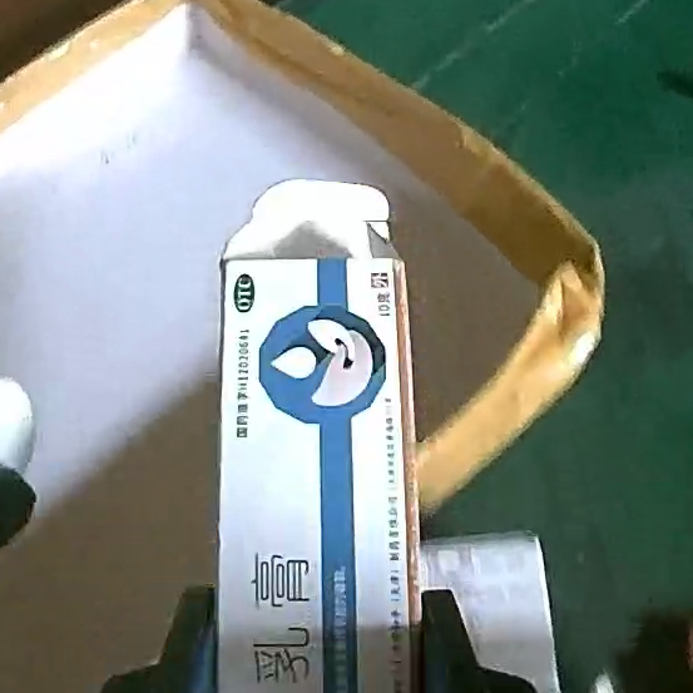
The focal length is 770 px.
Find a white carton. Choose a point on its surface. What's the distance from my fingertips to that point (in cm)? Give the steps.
Where the fingertips would meet: at (324, 622), depth ~ 12.9 cm
White carton: at (315, 671), depth ~ 10.8 cm
Forward = object depth - fingertip depth = 10.8 - 12.9 = -2.1 cm
Right of the fingertips ~ -0.2 cm
Down from the fingertips ~ 0.1 cm
Straight-line distance = sqrt(forward**2 + right**2 + down**2) = sqrt((-2.1)**2 + (-0.2)**2 + 0.1**2) = 2.1 cm
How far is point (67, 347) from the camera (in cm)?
26.4
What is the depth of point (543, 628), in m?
0.174
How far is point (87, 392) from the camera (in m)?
0.255
